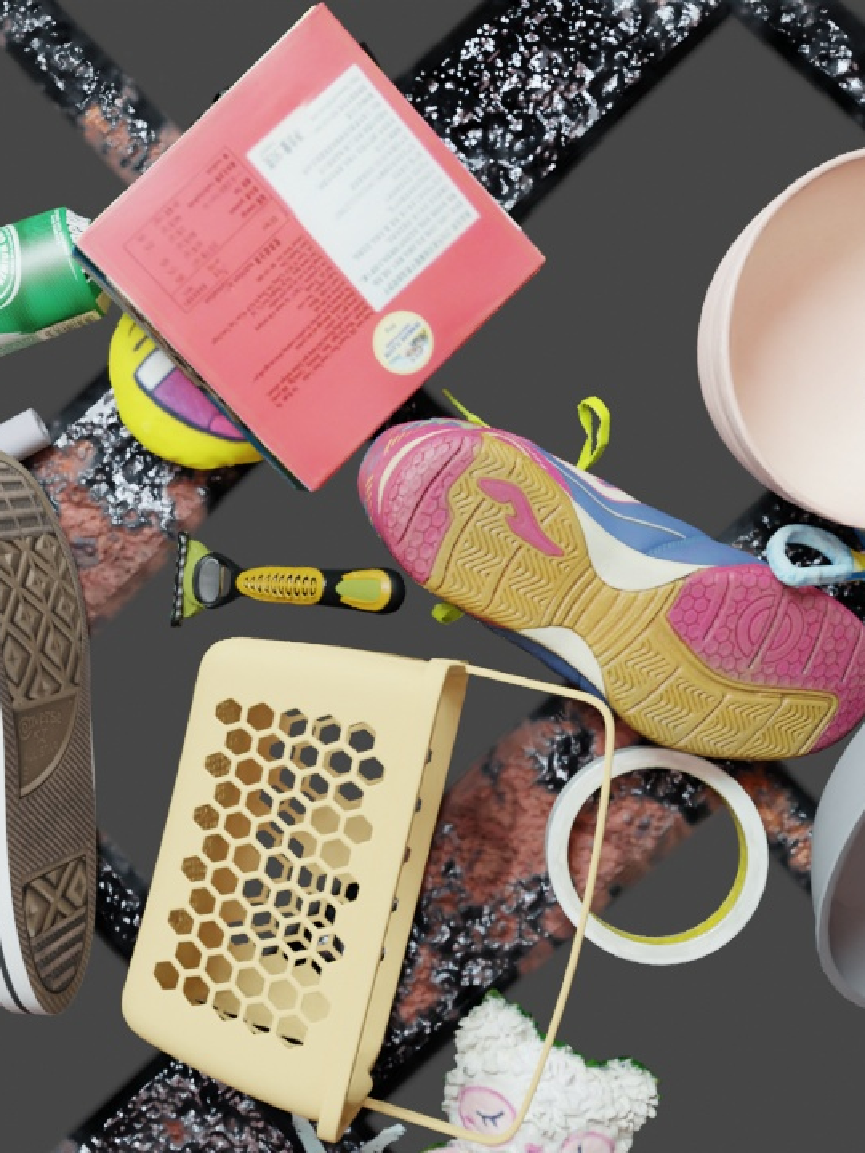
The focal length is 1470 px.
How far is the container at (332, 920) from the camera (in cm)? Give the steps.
Endpoints: (446, 658), (328, 1144)
Actual size ≈ 20.4 cm
Size in pixels = sqrt((446 - 328)^2 + (1144 - 658)^2) = 500 px
Distance = focal length * actual size / size in pixels = 1470 * 20.4 / 500 = 60.0 cm
